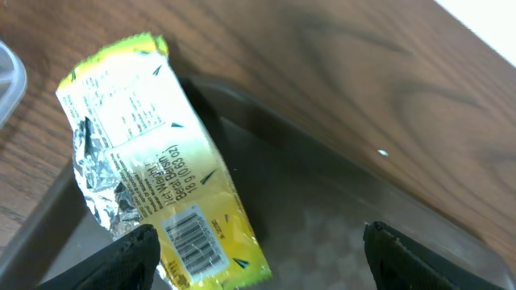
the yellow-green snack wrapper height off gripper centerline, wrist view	Up: 0.02 metres
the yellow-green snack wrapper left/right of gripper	Left
